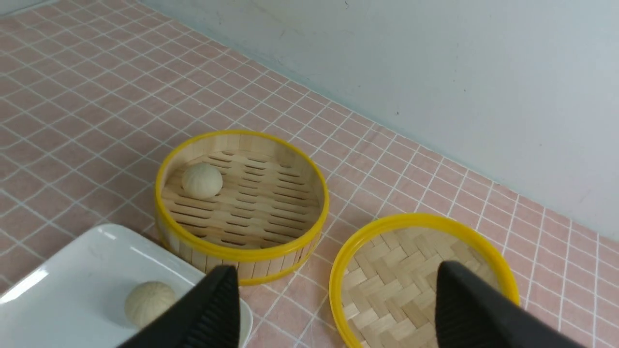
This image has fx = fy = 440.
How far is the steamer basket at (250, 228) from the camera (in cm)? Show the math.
Physical span ≈ 22.0 cm
Edges: (157, 175), (320, 233)
Apparent span = √((320 − 157)² + (233 − 175)²) = 173 px
Depth = focal length × physical span / apparent span = 440 × 22.0 / 173 = 56.0 cm
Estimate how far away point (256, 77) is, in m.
0.876
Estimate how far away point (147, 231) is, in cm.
56.9
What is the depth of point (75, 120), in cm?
68.7
